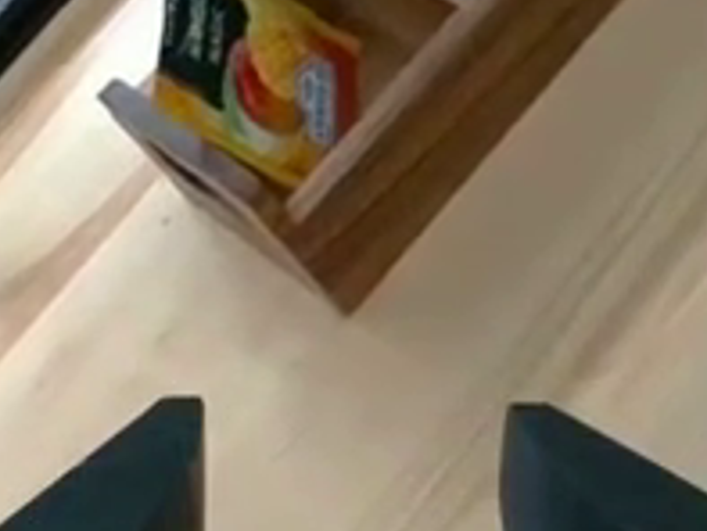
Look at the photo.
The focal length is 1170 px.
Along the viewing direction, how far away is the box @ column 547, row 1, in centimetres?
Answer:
Its depth is about 33.3 cm.
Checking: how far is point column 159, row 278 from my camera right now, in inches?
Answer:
It's about 14.7 in away.
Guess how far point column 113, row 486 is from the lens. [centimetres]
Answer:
Somewhere near 8.4 cm.
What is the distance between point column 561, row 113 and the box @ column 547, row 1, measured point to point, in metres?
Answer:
About 0.034 m, straight-line.
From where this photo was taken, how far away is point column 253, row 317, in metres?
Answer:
The depth is 0.354 m.
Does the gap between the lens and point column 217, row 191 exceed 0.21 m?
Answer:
yes
